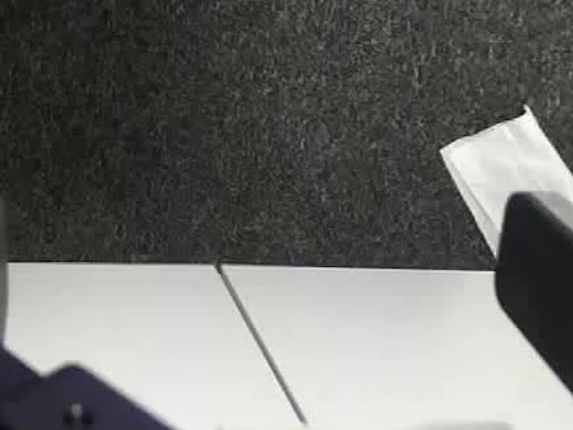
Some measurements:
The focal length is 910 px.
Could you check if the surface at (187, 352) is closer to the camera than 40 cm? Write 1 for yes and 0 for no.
0
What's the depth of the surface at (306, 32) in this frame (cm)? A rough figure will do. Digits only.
122
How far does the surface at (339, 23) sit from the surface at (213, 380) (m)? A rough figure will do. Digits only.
0.60
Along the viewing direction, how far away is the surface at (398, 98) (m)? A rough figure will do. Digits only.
1.28
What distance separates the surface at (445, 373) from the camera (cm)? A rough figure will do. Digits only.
88
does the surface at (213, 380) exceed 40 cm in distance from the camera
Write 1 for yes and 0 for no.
1
